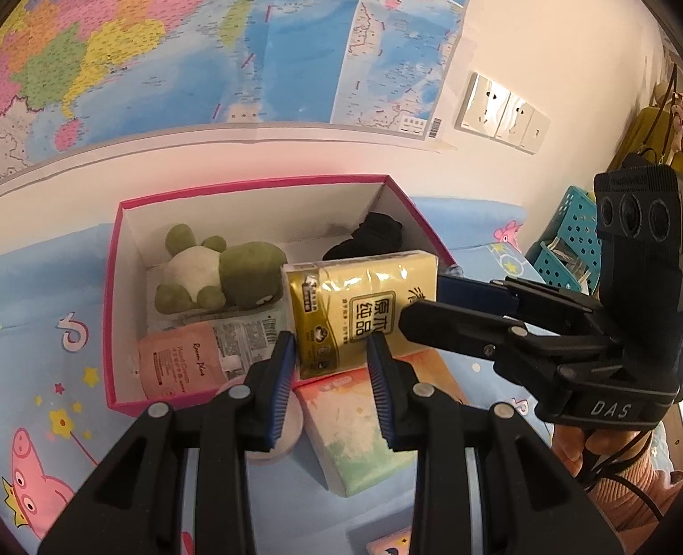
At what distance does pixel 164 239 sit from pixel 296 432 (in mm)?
226

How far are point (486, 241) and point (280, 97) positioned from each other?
1.423 feet

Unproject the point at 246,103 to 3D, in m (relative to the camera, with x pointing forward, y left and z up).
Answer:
(0.204, 0.086, 0.159)

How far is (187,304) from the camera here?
203mm

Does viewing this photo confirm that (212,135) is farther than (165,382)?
Yes

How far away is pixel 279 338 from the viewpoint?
0.110 metres

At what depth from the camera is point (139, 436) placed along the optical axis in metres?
0.049

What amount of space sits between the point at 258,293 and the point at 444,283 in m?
0.154

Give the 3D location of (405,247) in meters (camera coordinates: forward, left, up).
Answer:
(0.296, -0.070, 0.033)

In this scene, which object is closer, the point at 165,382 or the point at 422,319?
the point at 422,319

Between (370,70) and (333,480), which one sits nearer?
(333,480)

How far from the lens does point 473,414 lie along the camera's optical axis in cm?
7.0

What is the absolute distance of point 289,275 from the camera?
4.22 inches

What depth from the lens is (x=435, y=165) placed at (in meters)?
0.352

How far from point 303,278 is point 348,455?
0.124 meters

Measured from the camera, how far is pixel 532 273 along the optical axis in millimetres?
438

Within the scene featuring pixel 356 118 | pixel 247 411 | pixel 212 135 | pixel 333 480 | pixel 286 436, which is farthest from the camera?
pixel 356 118

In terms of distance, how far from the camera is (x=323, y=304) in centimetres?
11.0

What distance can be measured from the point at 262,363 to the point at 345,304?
0.041 metres

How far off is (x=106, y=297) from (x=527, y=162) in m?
0.641

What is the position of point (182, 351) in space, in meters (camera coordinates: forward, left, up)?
(0.185, 0.125, -0.059)

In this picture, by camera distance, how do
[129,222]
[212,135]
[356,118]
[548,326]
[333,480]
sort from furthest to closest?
[356,118]
[212,135]
[129,222]
[333,480]
[548,326]

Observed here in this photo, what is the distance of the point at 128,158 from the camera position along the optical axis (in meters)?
0.188
